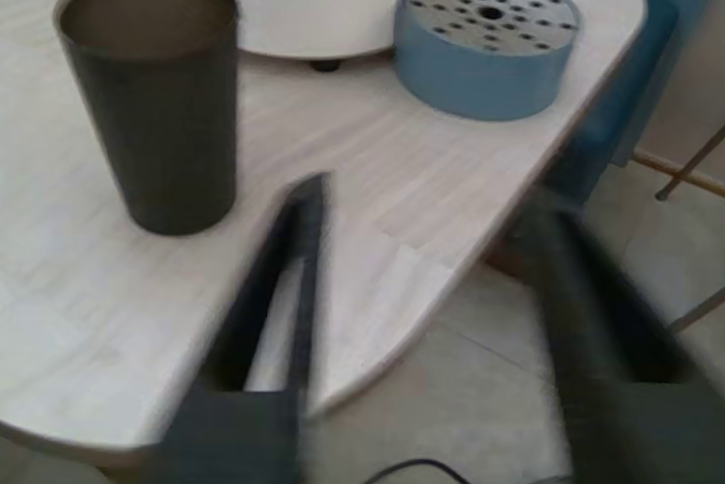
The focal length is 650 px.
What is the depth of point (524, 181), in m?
0.41
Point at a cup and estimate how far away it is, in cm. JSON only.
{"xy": [154, 100], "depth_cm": 28.2}
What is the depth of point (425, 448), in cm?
113.9
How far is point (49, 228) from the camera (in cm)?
36.0
